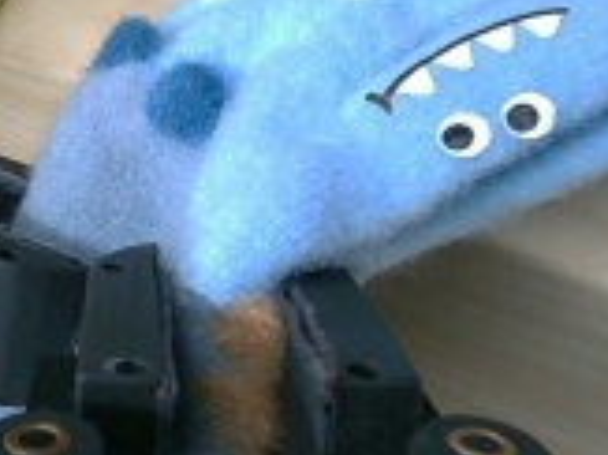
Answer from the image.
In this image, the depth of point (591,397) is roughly fourteen centimetres.
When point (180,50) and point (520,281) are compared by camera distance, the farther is point (520,281).
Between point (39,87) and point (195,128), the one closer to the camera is point (195,128).
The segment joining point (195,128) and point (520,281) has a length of eight centimetres.
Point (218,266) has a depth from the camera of nine centimetres.
